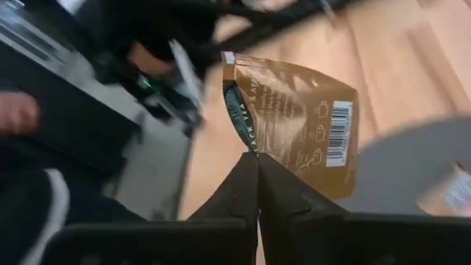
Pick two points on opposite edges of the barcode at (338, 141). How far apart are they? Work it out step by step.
Actual size ~ 3.2 cm
Edges: (336, 166), (343, 101)
Size in the image = sqrt((343 - 336)**2 + (166 - 101)**2) = 65 px
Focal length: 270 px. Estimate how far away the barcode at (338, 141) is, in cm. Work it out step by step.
Distance = focal length * actual size / size in the image = 270 * 3.2 / 65 = 13.3 cm
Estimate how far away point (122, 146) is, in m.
2.46
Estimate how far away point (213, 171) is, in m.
0.47
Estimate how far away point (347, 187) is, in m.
0.13
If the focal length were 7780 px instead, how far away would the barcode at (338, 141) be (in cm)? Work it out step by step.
Distance = focal length * actual size / size in the image = 7780 * 3.2 / 65 = 383.0 cm
